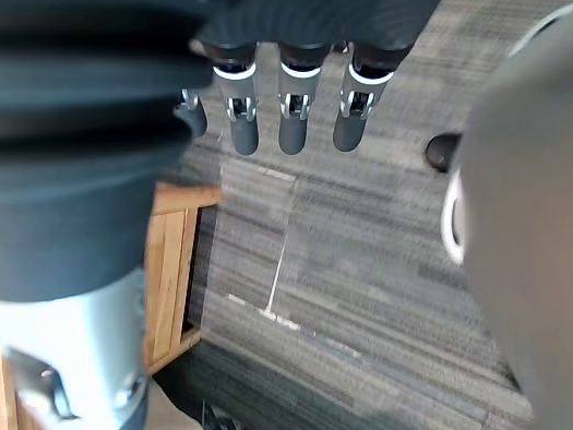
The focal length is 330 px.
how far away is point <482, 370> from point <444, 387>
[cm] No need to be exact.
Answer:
7 cm
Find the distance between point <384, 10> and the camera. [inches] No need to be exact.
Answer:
3 in
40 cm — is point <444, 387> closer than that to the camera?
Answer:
No
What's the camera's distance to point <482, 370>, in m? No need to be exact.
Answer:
0.56 m
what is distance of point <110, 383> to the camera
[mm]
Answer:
84 mm
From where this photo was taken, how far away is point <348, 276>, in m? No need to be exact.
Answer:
0.65 m
